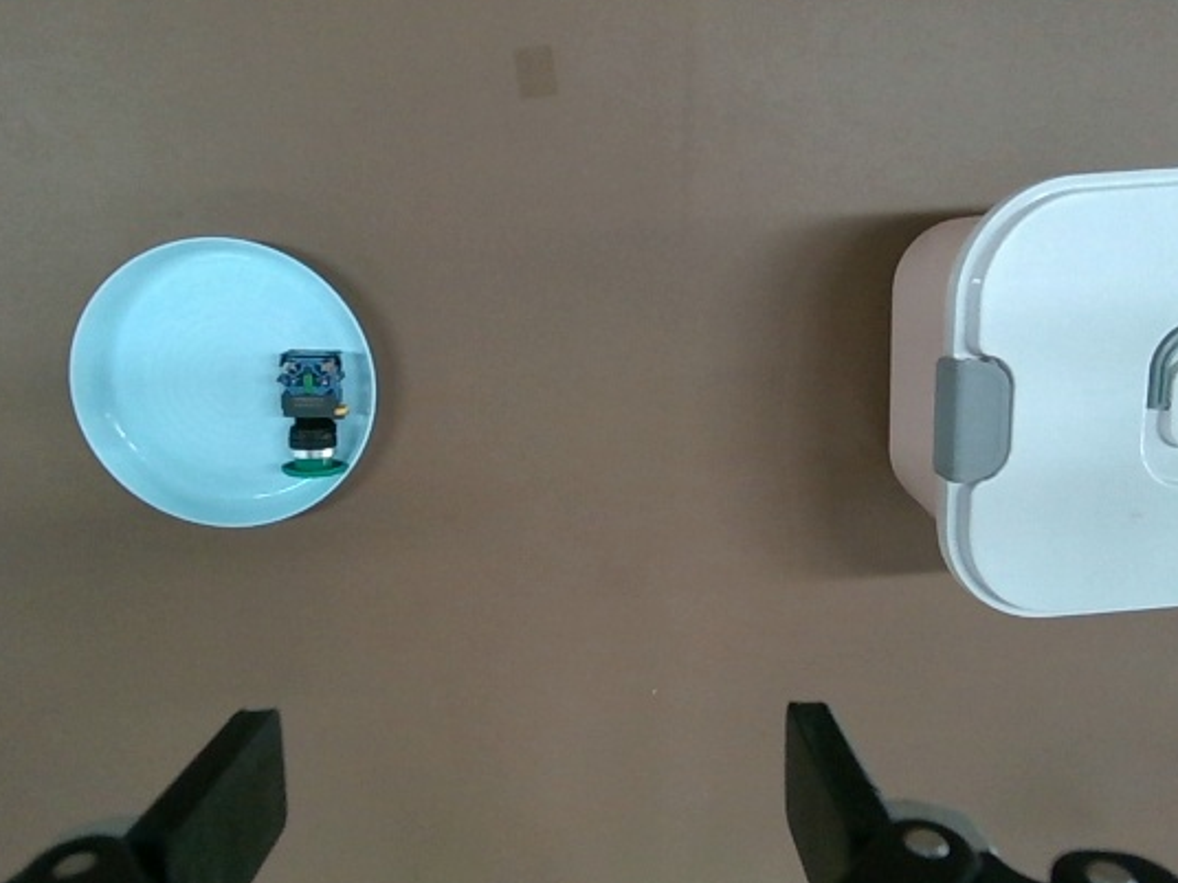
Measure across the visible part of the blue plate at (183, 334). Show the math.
Physical size ≈ 18.4 cm
Edges: (223, 238), (223, 526)
Size in pixels = 526 - 238 = 288 px
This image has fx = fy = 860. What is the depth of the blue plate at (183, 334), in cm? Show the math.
Depth = focal length · physical size / size in pixels = 860 · 18.4 / 288 = 54.9 cm
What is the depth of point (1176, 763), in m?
0.675
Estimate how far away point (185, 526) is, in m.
0.563
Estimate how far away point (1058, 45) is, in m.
0.546
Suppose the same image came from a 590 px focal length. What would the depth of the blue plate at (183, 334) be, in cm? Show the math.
Depth = focal length · physical size / size in pixels = 590 · 18.4 / 288 = 37.7 cm
